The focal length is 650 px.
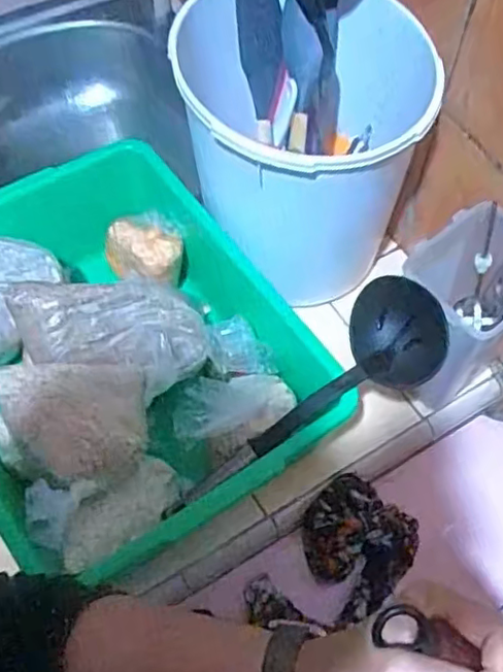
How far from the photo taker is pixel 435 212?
2.434ft

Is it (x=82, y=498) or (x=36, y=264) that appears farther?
(x=36, y=264)

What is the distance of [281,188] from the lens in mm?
677

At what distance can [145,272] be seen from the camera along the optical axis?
0.715 metres

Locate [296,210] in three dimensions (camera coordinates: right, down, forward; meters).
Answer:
(0.049, -0.128, 0.706)

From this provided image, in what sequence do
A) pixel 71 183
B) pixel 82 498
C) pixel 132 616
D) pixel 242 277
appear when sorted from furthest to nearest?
pixel 71 183
pixel 242 277
pixel 82 498
pixel 132 616

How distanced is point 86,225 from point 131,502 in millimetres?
327

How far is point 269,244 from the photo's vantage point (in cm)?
74.1

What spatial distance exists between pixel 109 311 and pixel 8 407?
0.398 ft

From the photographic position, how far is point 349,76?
76.3cm

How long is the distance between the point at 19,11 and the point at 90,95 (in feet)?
0.485

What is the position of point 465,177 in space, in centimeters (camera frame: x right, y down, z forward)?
(22.7, -16.4, 69.6)

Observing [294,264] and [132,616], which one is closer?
[132,616]

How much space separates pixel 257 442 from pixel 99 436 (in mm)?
132

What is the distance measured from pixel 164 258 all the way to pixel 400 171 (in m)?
0.258

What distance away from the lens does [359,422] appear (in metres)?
0.685

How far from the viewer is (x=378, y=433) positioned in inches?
26.75

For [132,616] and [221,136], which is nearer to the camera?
[132,616]

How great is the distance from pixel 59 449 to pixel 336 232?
376 mm

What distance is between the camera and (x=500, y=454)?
0.704m

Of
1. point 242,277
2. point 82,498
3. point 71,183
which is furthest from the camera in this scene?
point 71,183

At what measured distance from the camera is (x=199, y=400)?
0.540m

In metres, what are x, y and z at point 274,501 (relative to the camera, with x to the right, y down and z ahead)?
(0.024, 0.166, 0.632)
